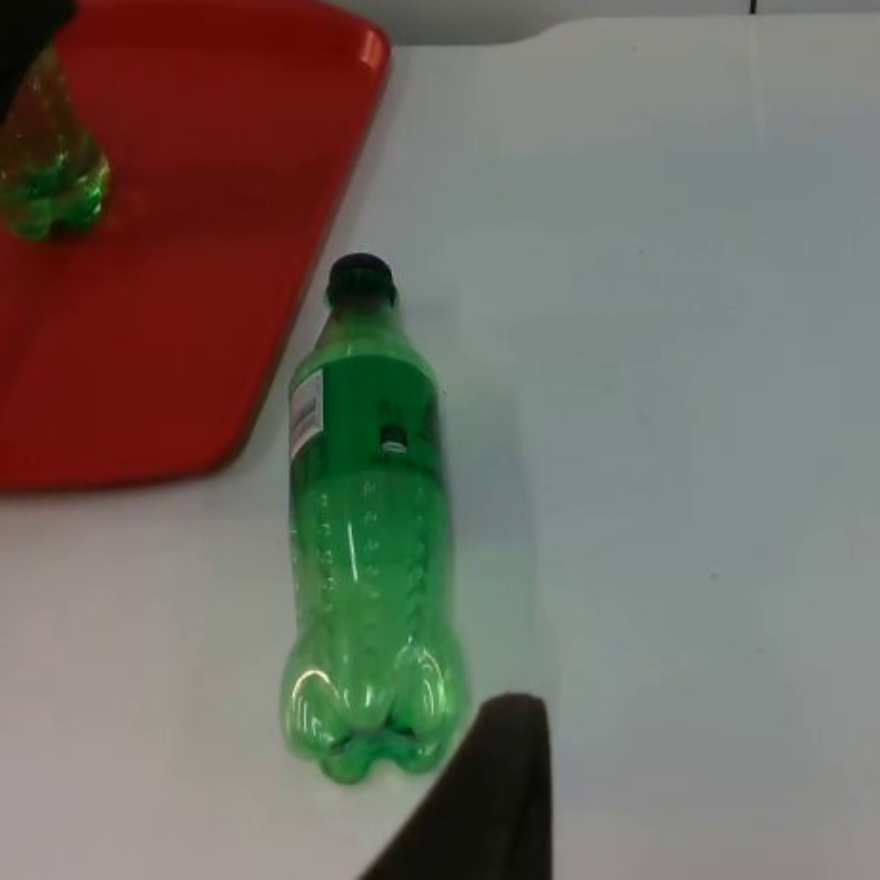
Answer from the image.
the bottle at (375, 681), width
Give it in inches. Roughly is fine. 2
